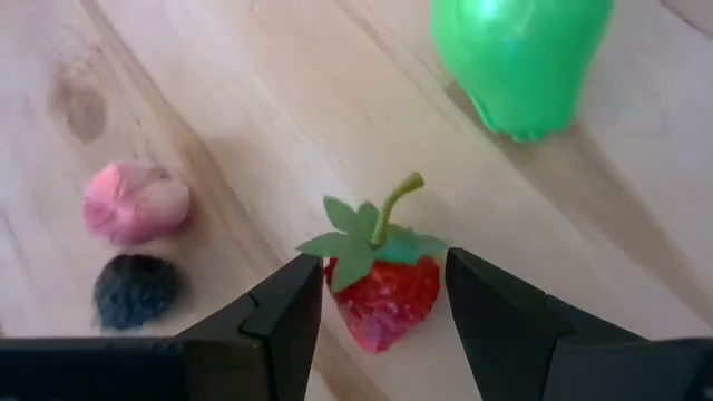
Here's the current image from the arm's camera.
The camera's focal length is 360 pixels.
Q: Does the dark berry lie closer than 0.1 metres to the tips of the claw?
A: yes
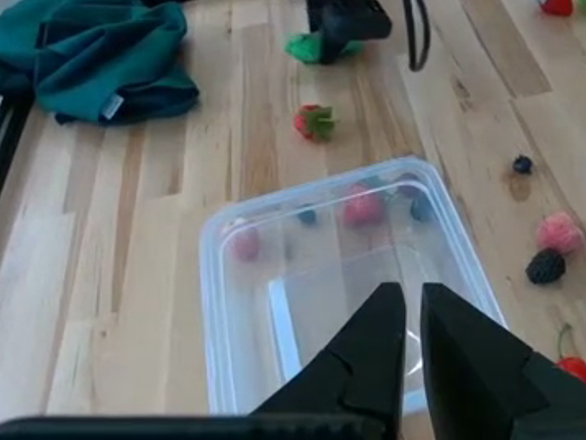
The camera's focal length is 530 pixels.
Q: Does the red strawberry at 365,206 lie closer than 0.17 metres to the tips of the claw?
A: no
